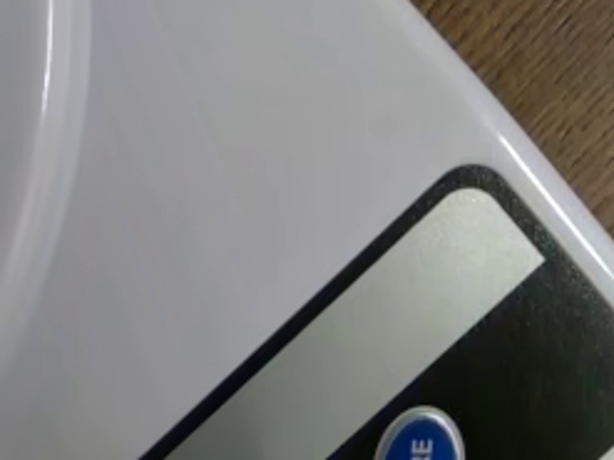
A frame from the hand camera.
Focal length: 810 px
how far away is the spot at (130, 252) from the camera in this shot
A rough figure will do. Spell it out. three inches
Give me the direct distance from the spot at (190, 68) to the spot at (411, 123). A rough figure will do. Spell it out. one inch
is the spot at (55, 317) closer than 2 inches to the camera no
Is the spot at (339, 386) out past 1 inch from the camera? yes
